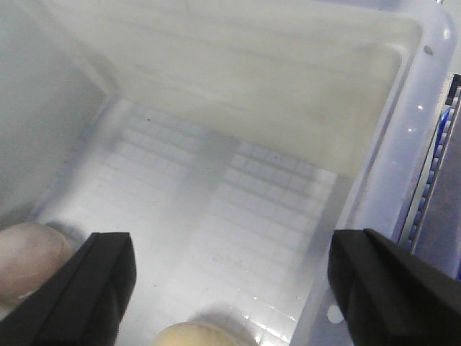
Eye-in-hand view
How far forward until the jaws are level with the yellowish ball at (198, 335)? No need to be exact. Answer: about 0.10 m
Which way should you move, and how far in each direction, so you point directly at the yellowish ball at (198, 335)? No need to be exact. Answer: left 0.02 m, down 0.15 m
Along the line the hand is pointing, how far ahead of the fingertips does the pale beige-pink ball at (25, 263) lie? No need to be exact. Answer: about 0.17 m
